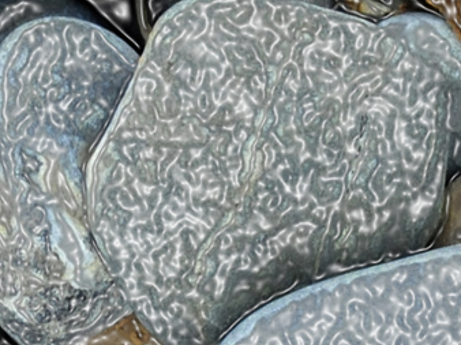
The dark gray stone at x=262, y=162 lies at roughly 30cm from the camera.
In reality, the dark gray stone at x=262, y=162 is 7cm wide.
